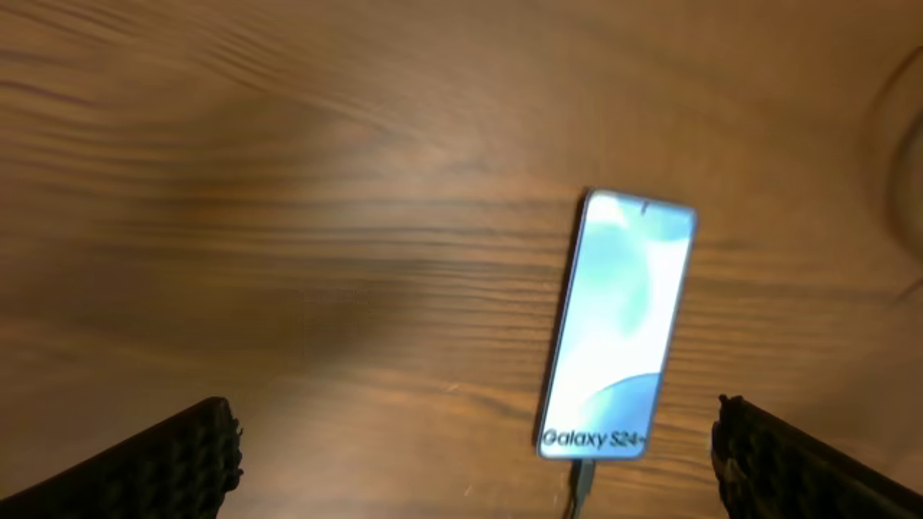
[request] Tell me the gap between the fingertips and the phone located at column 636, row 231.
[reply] 20.3 cm.
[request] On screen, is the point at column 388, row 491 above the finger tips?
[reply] No.
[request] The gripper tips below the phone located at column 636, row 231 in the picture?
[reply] Yes.
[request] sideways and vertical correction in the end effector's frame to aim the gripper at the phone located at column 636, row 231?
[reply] Right: 9.9 cm, then down: 3.0 cm.
